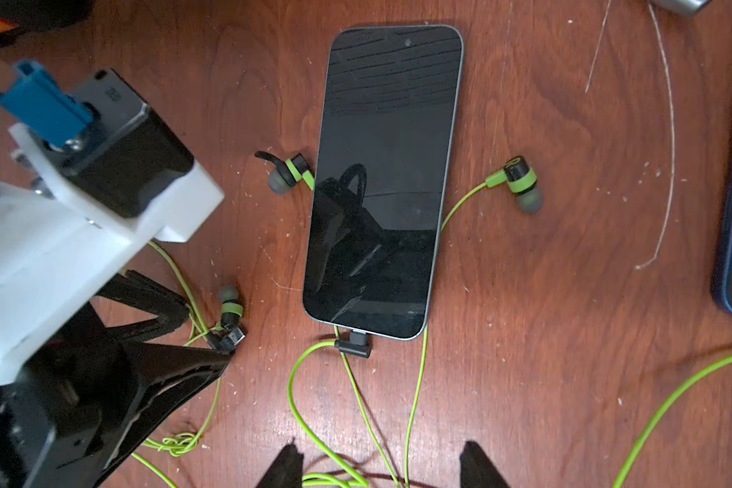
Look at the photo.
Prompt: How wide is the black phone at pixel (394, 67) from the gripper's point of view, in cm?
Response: A gripper closing on the black phone at pixel (394, 67) needs an opening of about 6.9 cm.

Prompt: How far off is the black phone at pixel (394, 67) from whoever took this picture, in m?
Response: From the viewpoint of this photo, the black phone at pixel (394, 67) is 0.176 m away.

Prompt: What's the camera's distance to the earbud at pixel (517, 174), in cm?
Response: From the lens, the earbud at pixel (517, 174) is about 15.7 cm away.

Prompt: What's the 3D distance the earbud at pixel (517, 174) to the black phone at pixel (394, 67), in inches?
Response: The straight-line distance between the earbud at pixel (517, 174) and the black phone at pixel (394, 67) is 3.2 in.

